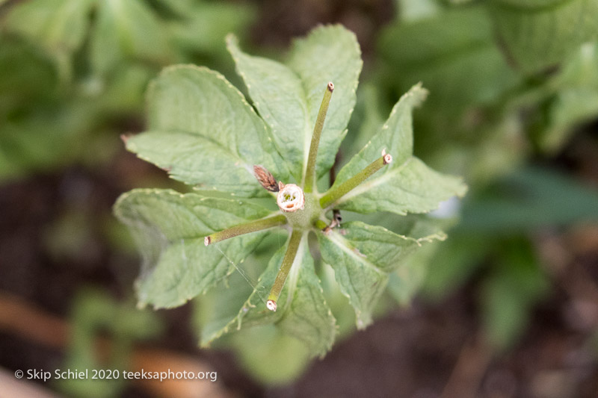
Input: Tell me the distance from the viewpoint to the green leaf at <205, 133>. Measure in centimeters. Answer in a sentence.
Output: The z-distance from the camera to the green leaf at <205, 133> is 25.4 cm.
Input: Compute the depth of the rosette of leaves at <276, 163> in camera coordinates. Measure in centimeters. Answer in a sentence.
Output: The depth of the rosette of leaves at <276, 163> is 24.1 cm.
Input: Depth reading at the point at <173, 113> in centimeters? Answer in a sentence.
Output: The camera sees the point at <173, 113> at a depth of 27.0 cm.
